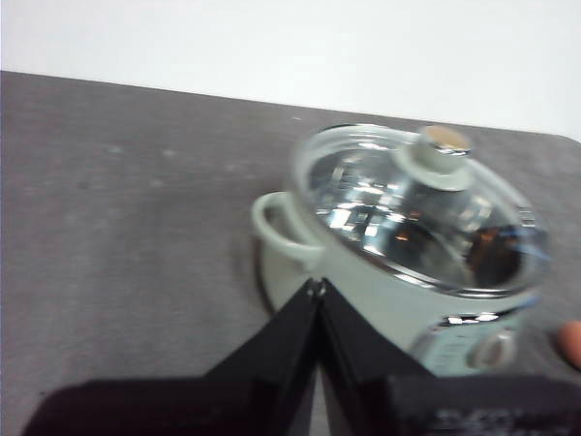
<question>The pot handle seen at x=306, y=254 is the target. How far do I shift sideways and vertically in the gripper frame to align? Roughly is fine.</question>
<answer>It's 1 centimetre to the left and 7 centimetres down in the gripper's frame.</answer>
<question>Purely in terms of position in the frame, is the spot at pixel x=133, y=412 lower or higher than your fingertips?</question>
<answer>In the frame, the spot at pixel x=133, y=412 appears lower than the fingertips.</answer>
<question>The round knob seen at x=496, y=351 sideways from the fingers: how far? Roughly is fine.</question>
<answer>Something like 13 centimetres to the right.</answer>
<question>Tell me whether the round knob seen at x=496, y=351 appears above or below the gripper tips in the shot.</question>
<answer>The round knob seen at x=496, y=351 appears below the gripper tips in the shot.</answer>
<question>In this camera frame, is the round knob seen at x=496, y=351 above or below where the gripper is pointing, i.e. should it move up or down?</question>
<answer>Down.</answer>
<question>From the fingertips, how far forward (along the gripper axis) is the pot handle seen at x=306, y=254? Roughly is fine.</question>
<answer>Roughly 17 centimetres.</answer>
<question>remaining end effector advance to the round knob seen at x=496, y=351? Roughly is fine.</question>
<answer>15 centimetres forward.</answer>
